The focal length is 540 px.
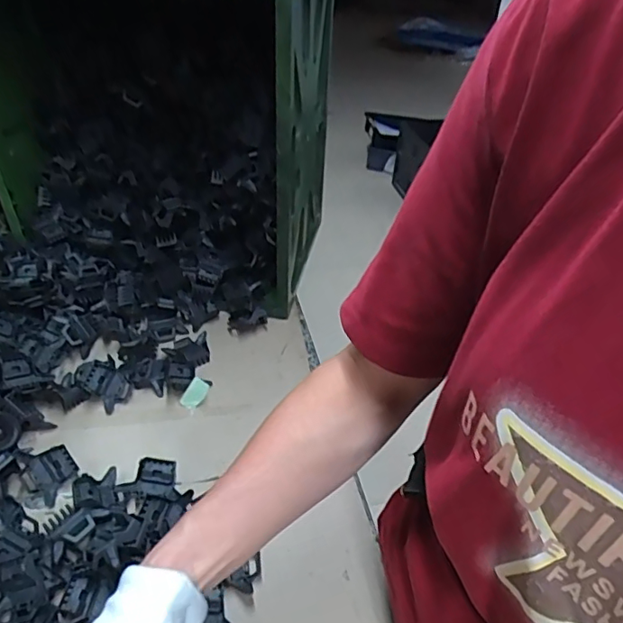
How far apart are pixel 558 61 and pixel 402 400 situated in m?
0.237

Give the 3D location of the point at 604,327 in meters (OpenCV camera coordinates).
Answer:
(0.098, 0.007, 0.183)

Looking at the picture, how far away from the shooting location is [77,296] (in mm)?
778

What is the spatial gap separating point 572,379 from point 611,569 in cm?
7.2

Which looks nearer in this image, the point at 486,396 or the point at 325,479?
the point at 486,396

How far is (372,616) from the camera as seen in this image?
0.481 m

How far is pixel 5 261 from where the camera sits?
779 mm

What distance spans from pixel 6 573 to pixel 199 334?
403 mm

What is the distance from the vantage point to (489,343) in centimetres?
22.8

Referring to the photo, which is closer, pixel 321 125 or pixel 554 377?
pixel 554 377

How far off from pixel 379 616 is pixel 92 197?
0.704 meters

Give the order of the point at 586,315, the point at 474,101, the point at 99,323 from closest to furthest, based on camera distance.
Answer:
the point at 586,315 → the point at 474,101 → the point at 99,323

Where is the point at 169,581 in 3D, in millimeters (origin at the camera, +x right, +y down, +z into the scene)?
(-85, 162, 301)

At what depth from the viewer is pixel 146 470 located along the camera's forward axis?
0.576 metres

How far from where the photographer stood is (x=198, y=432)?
0.639 meters

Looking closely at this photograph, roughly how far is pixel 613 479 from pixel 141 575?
26.1 centimetres

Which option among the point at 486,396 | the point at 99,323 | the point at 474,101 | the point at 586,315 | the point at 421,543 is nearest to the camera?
the point at 586,315

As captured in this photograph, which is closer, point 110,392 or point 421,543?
point 421,543

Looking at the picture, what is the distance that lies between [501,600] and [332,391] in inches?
6.79

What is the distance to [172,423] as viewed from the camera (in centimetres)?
65.2

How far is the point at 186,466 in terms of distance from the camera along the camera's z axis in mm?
585

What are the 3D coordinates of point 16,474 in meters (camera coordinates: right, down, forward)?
(-0.319, 0.178, 0.559)

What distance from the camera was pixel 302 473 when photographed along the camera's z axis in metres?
0.359
